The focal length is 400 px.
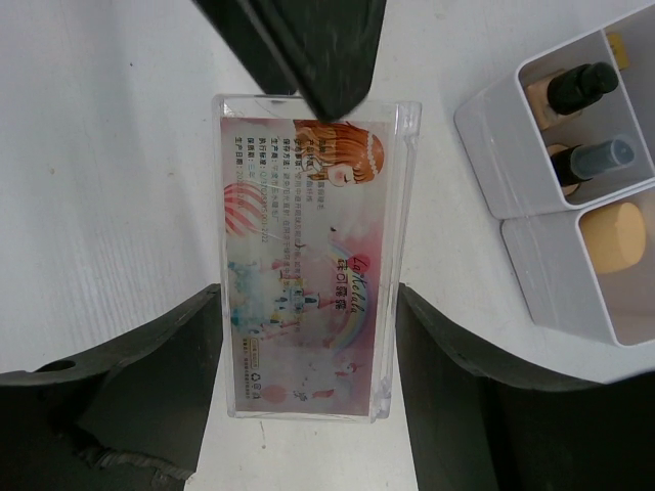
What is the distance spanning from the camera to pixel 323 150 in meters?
0.119

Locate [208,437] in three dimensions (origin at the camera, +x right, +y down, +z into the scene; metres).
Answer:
(-0.075, 0.116, 0.249)

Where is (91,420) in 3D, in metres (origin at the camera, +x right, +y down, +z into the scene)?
(-0.038, 0.027, 0.064)

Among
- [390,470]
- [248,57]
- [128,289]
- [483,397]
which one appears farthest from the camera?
[390,470]

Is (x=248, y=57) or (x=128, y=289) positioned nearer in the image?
(x=248, y=57)

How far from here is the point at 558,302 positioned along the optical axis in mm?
278

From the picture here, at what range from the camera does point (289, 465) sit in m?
0.261

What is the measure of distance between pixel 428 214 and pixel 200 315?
216 millimetres

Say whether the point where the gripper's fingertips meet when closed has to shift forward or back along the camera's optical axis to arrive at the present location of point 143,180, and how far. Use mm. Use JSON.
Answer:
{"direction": "forward", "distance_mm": 96}

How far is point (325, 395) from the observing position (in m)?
0.146

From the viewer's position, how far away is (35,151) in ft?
0.759

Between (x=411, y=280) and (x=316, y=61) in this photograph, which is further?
(x=411, y=280)

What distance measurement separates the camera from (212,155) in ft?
0.842

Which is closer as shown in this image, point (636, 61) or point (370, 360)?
point (370, 360)

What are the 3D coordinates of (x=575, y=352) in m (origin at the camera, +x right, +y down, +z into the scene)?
(0.203, 0.082, 0.325)

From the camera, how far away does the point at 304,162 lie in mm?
120

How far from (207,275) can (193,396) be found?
0.490 ft

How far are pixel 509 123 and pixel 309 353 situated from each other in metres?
0.203

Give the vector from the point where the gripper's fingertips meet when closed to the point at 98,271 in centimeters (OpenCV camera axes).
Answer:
(-13.0, -0.5, 8.8)

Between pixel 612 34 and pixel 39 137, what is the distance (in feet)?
1.153

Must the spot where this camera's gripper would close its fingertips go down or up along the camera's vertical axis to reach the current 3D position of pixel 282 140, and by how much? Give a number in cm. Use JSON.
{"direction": "up", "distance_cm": 4.9}

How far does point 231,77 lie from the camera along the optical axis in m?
0.262

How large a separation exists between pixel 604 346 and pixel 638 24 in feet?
0.787

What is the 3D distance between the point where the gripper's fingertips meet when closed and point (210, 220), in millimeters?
131

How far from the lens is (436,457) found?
9.2 cm

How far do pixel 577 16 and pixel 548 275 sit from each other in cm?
23.3

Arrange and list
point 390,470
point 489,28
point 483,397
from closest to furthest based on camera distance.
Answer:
point 483,397, point 390,470, point 489,28
